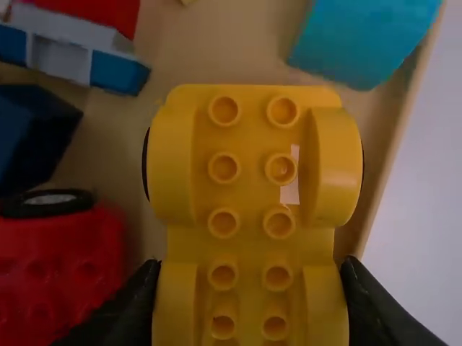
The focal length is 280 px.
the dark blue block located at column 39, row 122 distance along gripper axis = 0.9 centimeters
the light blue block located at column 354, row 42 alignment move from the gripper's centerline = 3.5 centimeters to the right and 7.2 centimeters up
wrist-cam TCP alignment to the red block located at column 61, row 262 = 5.7 centimeters to the left and 0.8 centimeters up
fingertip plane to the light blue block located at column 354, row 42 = 2.3 centimeters
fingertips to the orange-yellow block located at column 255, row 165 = 4.2 centimeters
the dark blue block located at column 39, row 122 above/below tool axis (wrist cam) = 5.1 centimeters up
